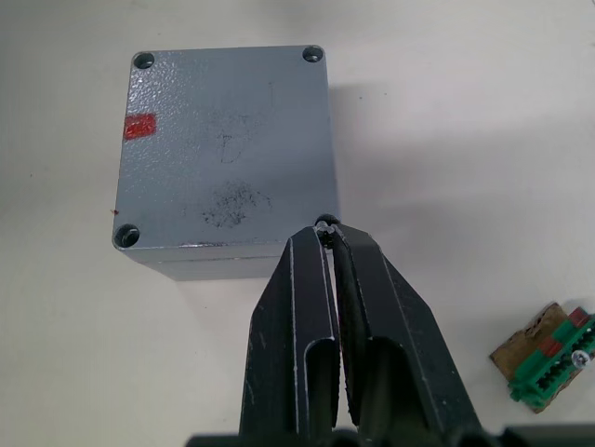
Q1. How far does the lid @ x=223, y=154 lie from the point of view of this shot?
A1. Roughly 12 cm from the viewpoint.

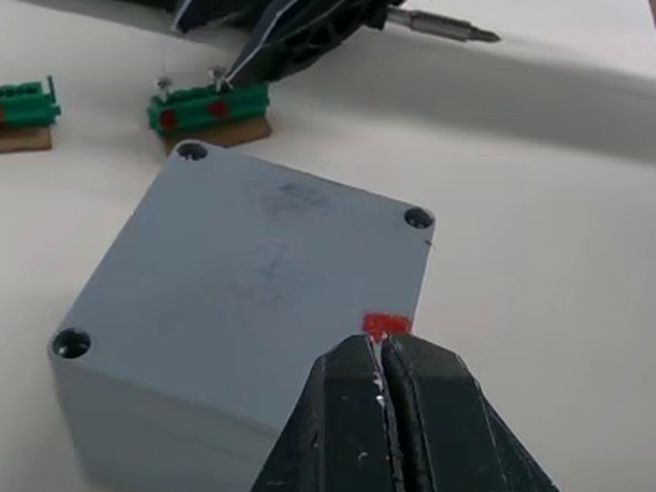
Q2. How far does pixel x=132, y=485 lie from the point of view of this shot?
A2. Roughly 17 cm from the viewpoint.

